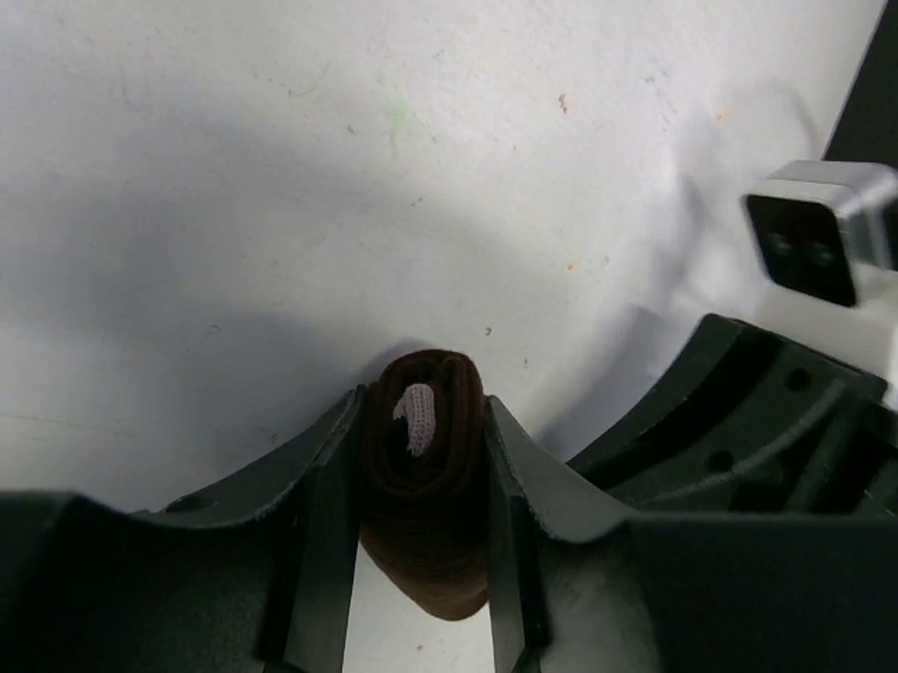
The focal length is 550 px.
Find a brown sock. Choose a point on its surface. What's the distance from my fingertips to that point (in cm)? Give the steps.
Where the fingertips would meet: at (425, 405), depth ≈ 14.9 cm
Brown sock: at (428, 491), depth ≈ 12.9 cm
Forward = object depth − fingertip depth = 12.9 − 14.9 = -2.0 cm
Right of the fingertips ≈ 0.2 cm
Down from the fingertips ≈ 1.8 cm
Distance = √(forward² + right² + down²) = √((-2.0)² + 0.2² + 1.8²) = 2.7 cm
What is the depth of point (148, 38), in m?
0.098
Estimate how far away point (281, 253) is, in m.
0.127
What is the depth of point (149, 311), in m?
0.112
